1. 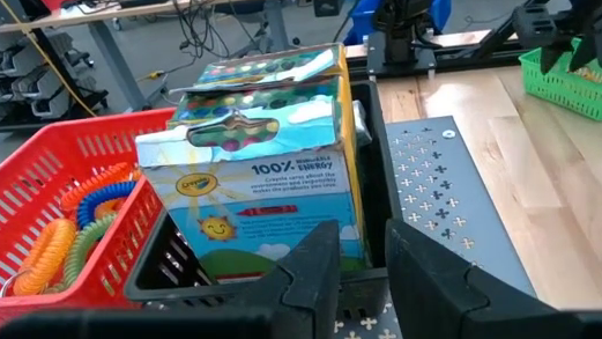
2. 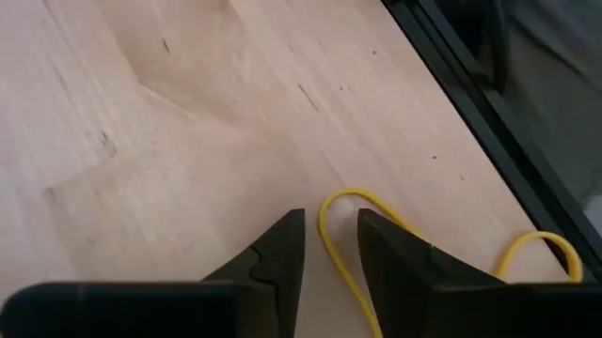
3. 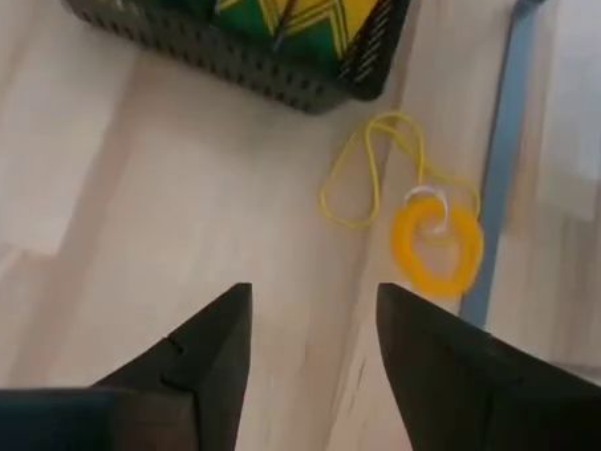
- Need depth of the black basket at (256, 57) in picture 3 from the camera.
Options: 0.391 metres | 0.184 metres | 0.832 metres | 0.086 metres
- 0.184 metres
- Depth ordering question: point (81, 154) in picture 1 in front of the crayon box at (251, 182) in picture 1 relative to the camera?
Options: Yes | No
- No
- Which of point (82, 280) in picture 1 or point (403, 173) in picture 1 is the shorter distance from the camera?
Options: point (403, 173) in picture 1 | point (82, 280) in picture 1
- point (82, 280) in picture 1
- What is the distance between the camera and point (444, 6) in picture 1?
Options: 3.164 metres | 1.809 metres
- 1.809 metres
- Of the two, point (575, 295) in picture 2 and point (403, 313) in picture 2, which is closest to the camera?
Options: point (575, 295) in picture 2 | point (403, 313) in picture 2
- point (575, 295) in picture 2
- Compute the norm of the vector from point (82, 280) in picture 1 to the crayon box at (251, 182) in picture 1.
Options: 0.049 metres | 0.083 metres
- 0.083 metres
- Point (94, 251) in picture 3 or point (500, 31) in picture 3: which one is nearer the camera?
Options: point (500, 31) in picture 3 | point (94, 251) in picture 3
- point (94, 251) in picture 3
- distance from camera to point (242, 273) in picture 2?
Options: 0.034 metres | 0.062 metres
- 0.062 metres
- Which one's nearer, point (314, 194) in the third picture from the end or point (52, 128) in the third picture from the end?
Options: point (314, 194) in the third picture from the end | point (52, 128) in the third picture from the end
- point (314, 194) in the third picture from the end
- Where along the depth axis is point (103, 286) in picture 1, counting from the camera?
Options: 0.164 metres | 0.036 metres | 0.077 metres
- 0.164 metres
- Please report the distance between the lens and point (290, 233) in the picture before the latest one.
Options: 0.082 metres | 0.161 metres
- 0.082 metres
